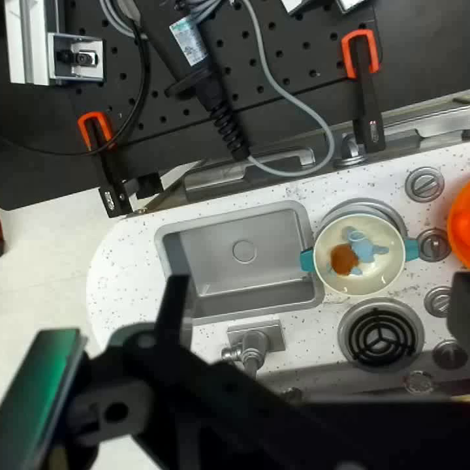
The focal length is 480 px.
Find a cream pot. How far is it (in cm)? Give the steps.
Location: (380, 274)
Edge pixels: (321, 228), (395, 279)
Size in the image = √((395 - 321)² + (279 - 228)²) = 90 px
Physical size ≈ 12.6 cm
Distance from the camera = focal length · physical size / size in the image = 480 · 12.6 / 90 = 67.2 cm
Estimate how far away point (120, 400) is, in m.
0.10
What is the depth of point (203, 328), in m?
0.83
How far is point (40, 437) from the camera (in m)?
0.08
